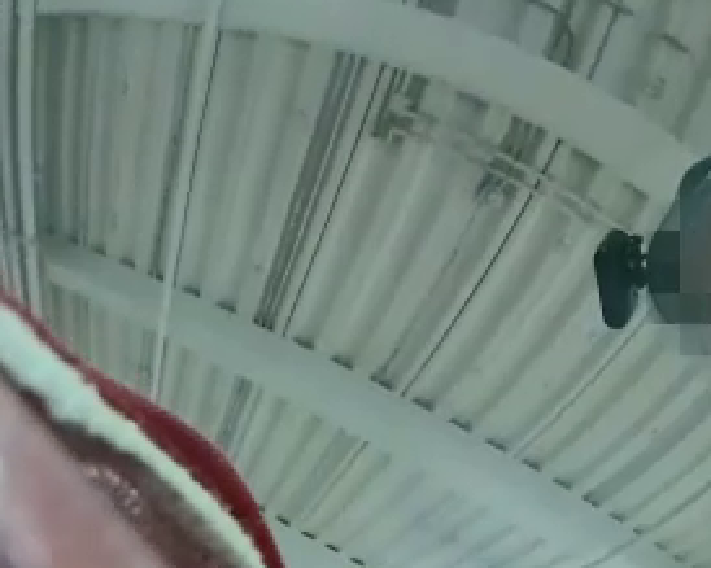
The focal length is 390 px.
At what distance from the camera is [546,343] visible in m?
1.923

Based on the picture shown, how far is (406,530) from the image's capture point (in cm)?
252.9

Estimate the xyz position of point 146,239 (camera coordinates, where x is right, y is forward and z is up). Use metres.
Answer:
(-1.250, 2.237, 0.330)

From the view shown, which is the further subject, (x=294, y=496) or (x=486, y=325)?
(x=294, y=496)

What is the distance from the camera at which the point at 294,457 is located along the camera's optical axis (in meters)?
2.552

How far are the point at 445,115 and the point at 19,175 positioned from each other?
2.262m

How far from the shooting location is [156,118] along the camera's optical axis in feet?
6.420

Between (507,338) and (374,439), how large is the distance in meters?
0.837

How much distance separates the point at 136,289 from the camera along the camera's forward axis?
205.6cm

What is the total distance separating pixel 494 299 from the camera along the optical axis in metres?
1.922

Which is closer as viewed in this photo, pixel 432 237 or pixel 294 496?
pixel 432 237

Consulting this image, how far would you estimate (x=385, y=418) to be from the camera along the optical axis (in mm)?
2115

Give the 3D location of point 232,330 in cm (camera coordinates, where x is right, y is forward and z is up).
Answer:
(-68.0, 213.1, -24.7)

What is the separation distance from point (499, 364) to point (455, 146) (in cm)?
102.9

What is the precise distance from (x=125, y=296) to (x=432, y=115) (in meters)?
1.805

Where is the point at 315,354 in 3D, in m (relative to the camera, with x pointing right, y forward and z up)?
(-0.222, 2.260, -0.397)

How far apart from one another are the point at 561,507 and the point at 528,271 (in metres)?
1.450

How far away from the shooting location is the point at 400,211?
1.893 metres

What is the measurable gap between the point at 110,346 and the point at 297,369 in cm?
158.2

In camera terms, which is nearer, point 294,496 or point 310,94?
point 310,94

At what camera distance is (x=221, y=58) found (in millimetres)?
1801
